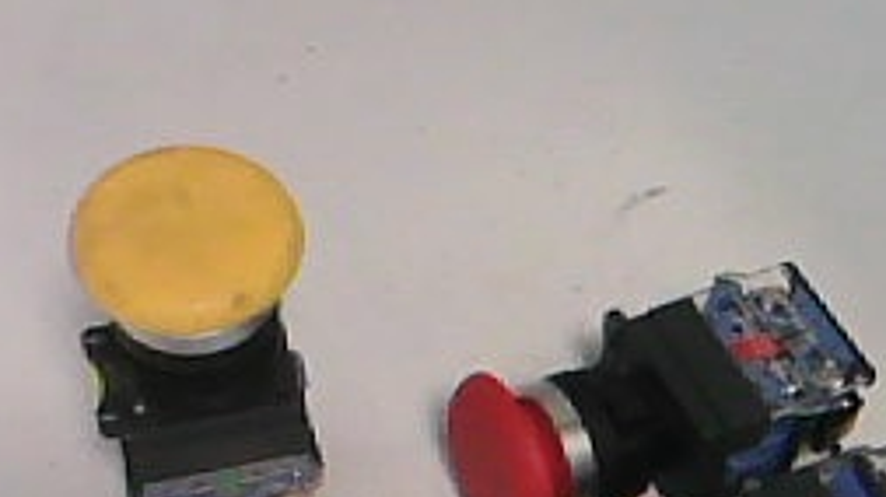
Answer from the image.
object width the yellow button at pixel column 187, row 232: 1.4 in.
